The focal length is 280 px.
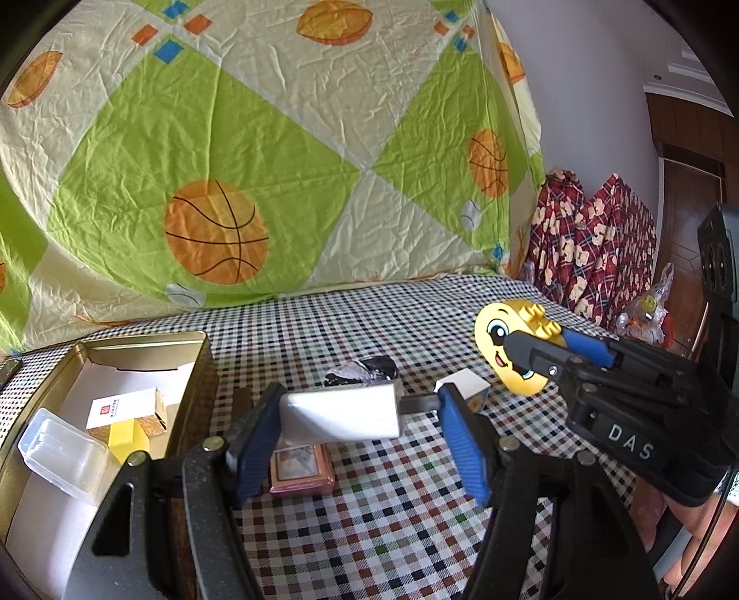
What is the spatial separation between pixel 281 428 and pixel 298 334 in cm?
26.4

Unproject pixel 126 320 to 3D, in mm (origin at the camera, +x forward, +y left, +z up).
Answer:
(351, 391, -7)

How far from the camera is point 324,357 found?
316 millimetres

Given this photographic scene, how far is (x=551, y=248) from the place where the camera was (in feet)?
2.076

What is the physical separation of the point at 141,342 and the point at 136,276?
155 millimetres

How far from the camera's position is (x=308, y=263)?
433 millimetres

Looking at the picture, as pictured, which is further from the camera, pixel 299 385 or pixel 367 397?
pixel 299 385

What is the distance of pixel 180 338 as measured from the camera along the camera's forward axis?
0.248 metres

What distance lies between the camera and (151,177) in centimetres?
27.2

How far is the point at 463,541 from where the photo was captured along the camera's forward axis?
12.2cm

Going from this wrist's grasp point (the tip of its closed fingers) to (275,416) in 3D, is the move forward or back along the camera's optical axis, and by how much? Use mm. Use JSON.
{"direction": "back", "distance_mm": 32}

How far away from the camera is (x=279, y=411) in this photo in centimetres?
10.3

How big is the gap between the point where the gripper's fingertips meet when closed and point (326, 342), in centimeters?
21.8

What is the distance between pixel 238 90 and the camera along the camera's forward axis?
27.6 centimetres

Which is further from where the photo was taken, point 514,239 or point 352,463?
point 514,239

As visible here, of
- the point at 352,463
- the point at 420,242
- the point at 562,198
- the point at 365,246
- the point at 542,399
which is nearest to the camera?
the point at 352,463

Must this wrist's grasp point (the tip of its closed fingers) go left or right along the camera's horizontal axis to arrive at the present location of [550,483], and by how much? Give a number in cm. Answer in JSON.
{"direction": "right", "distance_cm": 5.5}

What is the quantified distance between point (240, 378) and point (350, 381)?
123 mm

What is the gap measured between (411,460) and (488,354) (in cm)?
9.6

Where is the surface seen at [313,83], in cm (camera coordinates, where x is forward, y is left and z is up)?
(31.8, 7.2, 35.3)

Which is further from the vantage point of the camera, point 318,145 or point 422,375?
point 318,145

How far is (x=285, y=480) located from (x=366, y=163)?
43.7 centimetres

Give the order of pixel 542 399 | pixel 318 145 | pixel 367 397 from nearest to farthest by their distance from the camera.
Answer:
pixel 367 397, pixel 542 399, pixel 318 145

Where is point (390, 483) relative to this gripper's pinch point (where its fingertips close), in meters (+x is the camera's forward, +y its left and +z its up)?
(0.038, -0.020, -0.080)

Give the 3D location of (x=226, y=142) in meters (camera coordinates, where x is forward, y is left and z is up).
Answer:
(0.304, 0.186, 0.239)

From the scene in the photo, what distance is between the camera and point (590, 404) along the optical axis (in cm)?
7.4
